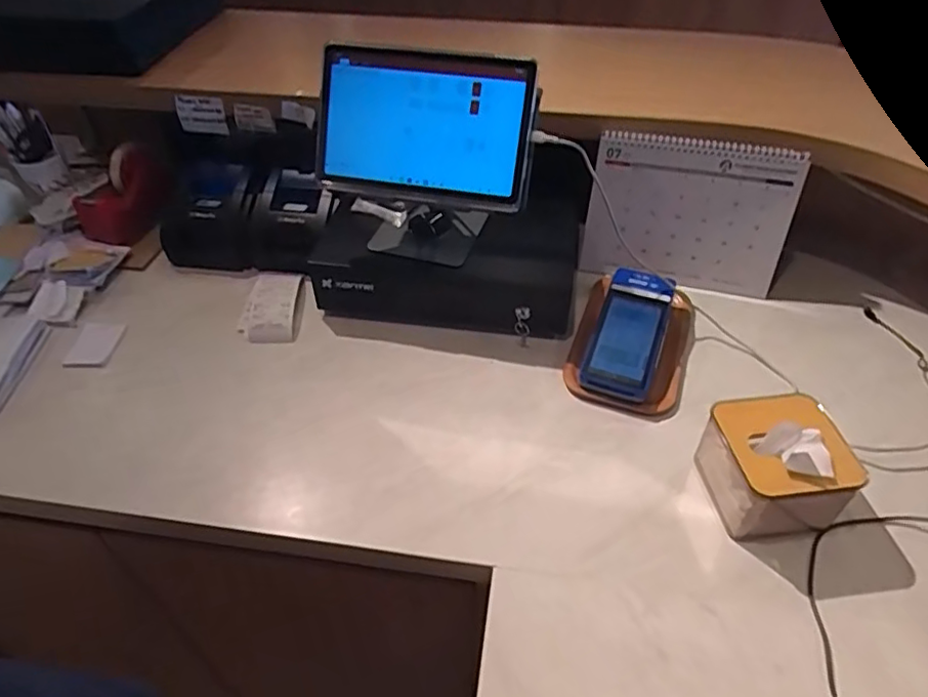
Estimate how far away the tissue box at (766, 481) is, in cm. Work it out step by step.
Endpoints: (697, 467), (864, 467)
Physical size ≈ 16.5 cm
Size in pixels = 864 − 697 = 167 px
Focal length ≈ 620 px
Depth = focal length × physical size / size in pixels = 620 × 16.5 / 167 = 61.3 cm
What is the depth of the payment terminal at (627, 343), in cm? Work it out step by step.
Endpoints: (646, 272), (608, 396)
Physical size ≈ 16.3 cm
Size in pixels = √((646 − 608)² + (396 − 272)²) = 130 px
Depth = focal length × physical size / size in pixels = 620 × 16.3 / 130 = 77.7 cm
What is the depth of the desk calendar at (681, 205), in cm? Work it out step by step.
Endpoints: (590, 194), (790, 227)
Physical size ≈ 27.8 cm
Size in pixels = √((790 − 590)² + (227 − 194)²) = 203 px
Depth = focal length × physical size / size in pixels = 620 × 27.8 / 203 = 84.9 cm
